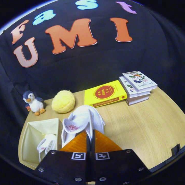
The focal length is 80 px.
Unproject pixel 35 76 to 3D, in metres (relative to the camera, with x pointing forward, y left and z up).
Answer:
(0.660, 0.549, 0.187)

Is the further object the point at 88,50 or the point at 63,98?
the point at 88,50

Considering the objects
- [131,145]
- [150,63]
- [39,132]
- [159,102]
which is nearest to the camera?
[131,145]

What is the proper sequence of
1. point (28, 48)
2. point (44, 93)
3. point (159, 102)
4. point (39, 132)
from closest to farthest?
point (39, 132)
point (159, 102)
point (28, 48)
point (44, 93)

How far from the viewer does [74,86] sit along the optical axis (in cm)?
75.7

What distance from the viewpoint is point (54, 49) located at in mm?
517

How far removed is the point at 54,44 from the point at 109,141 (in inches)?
27.71

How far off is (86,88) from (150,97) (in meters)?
0.542

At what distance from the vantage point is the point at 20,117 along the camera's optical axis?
0.687m

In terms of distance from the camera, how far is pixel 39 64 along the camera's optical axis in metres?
0.586

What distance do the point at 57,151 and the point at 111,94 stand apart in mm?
452

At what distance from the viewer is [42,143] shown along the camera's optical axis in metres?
0.275

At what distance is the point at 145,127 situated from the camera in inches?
12.03

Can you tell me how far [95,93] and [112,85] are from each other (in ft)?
0.423

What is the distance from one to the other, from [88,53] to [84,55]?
36mm

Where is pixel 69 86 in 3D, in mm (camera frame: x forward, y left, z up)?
(754, 213, 59)

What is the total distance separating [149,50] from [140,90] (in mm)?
516

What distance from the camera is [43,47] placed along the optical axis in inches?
19.25

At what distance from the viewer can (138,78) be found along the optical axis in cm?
51.5

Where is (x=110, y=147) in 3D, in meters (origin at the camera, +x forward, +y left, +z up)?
(0.082, -0.023, -0.079)

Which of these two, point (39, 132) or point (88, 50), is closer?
point (39, 132)

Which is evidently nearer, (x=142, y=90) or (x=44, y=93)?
(x=142, y=90)

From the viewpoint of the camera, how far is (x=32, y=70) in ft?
2.023
